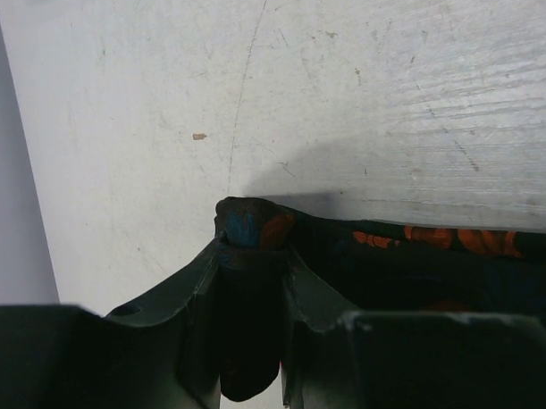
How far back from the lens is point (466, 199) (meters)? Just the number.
0.102
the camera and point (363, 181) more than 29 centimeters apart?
No.
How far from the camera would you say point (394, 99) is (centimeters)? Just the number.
11.1
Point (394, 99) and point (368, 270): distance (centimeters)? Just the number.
5.6
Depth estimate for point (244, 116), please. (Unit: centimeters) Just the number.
15.9
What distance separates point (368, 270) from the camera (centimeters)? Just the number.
11.8
